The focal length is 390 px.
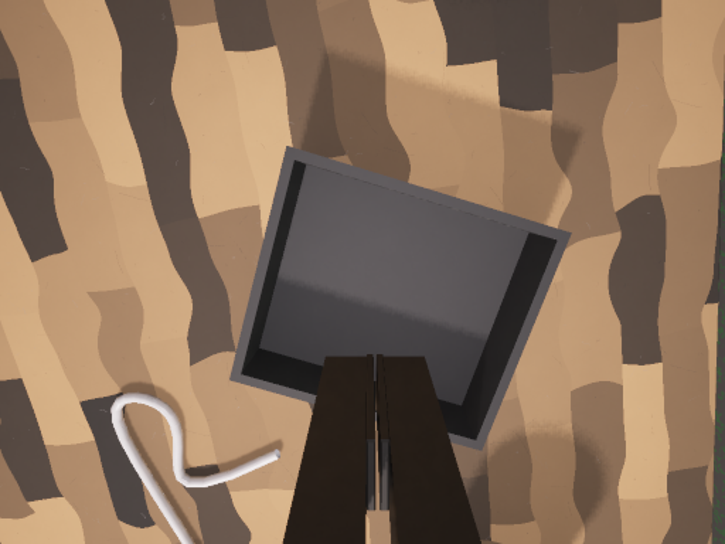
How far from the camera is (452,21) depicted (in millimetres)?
222

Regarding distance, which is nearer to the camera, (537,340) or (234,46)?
(234,46)

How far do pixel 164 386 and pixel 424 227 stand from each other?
0.209 m

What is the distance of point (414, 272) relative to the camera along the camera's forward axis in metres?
0.250

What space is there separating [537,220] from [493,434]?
0.151 meters

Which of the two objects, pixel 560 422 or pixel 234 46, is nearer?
pixel 234 46

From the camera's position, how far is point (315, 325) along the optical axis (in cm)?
25.8

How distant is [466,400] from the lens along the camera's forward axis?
26.2 centimetres

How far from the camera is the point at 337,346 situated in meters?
0.261

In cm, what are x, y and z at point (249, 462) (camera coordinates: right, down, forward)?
(-8.1, 13.6, 27.9)

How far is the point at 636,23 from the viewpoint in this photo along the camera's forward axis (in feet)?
0.722

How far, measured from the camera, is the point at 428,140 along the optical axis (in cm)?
23.6

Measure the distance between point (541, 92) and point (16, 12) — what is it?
1.013ft

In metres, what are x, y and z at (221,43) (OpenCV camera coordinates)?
(-0.082, -0.133, 0.227)

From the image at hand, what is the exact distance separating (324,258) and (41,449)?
25.6cm

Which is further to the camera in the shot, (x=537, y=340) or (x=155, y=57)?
(x=537, y=340)

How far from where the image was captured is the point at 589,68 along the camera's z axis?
22.6cm
